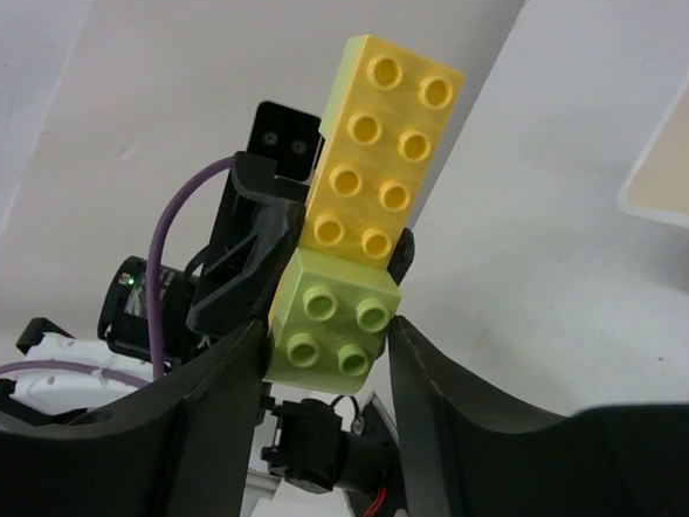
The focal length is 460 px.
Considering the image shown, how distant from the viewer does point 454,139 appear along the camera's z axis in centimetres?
75.0

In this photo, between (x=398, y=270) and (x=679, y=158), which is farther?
(x=679, y=158)

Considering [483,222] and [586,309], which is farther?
[483,222]

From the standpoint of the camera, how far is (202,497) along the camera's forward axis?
83mm

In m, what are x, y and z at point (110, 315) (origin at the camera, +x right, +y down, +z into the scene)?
(-0.140, 0.034, 0.274)

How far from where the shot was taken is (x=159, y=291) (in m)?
0.272

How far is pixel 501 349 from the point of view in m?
0.448

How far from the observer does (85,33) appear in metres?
0.634

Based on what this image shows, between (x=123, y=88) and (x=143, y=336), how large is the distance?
512 mm

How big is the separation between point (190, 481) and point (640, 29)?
0.553m

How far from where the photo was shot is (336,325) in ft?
0.439

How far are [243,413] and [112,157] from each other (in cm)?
67.4

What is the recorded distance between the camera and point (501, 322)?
46.3cm

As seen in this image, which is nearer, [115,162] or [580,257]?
[580,257]

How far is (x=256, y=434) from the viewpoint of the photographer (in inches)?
18.58

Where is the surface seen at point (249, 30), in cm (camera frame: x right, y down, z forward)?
(-13.9, -33.4, 68.0)

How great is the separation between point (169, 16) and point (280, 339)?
67.3 centimetres

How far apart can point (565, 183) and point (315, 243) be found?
397 mm

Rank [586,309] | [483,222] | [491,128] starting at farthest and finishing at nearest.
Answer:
[491,128]
[483,222]
[586,309]

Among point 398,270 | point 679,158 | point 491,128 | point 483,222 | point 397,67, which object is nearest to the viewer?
point 397,67

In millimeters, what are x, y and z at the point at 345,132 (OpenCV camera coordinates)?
(0, -36, 132)

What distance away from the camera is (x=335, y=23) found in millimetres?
704

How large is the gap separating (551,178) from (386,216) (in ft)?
1.321
